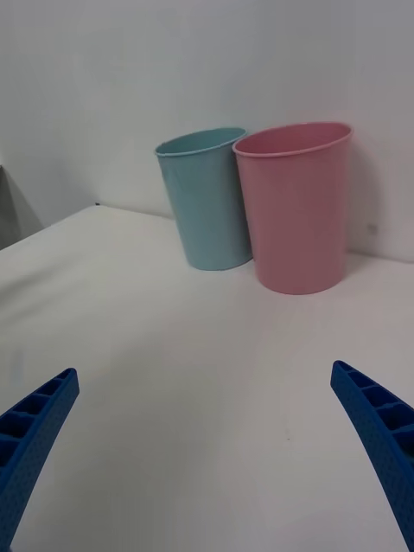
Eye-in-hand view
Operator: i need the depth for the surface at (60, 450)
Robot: The surface at (60, 450) sits about 381 mm away.
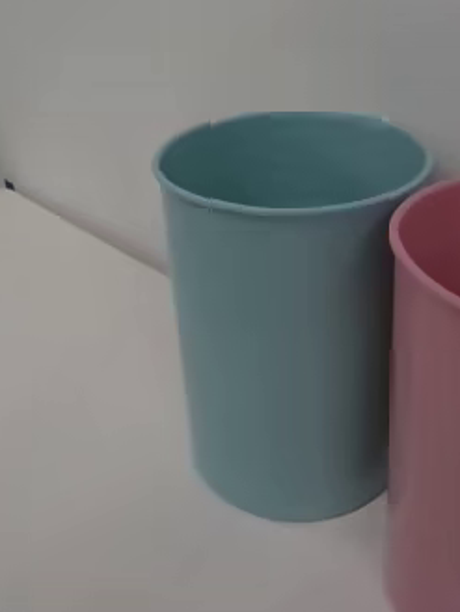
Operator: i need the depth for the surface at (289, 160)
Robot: The surface at (289, 160) sits about 496 mm away.
